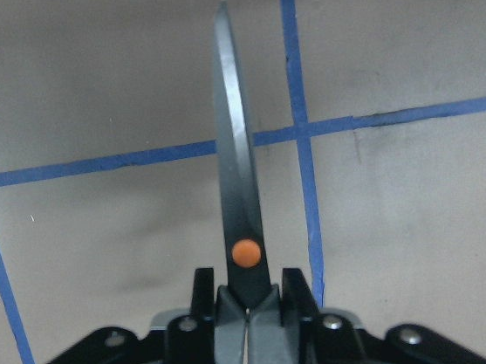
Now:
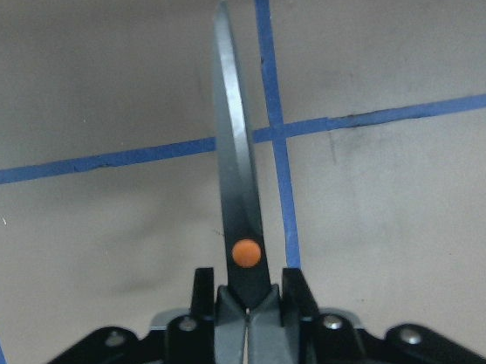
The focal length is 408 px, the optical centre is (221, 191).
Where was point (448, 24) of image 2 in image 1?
[477, 21]
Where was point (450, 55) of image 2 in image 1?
[479, 53]
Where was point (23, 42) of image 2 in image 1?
[51, 42]
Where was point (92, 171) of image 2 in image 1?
[117, 170]
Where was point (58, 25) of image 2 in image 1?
[85, 26]
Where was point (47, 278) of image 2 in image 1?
[73, 274]
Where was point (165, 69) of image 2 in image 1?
[190, 68]
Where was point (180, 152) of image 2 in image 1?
[204, 151]
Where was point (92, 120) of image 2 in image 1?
[118, 120]
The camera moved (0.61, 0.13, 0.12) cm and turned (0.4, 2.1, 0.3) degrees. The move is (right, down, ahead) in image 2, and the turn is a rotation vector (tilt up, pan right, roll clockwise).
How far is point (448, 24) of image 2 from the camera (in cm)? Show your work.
Same point in image 1: (477, 21)
Lens distortion: small
Without the rotation = (477, 21) rotated by (-0.4, -2.1, -0.3) degrees = (455, 27)
Disparity in x = 455 − 448 = 7 px, too small to triangulate
Depth ≈ 28.5 cm
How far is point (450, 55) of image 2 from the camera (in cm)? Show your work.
Same point in image 1: (479, 53)
Lens distortion: small
Without the rotation = (479, 53) rotated by (-0.4, -2.1, -0.3) degrees = (457, 58)
Disparity in x = 457 − 450 = 7 px, too small to triangulate
Depth ≈ 29.0 cm
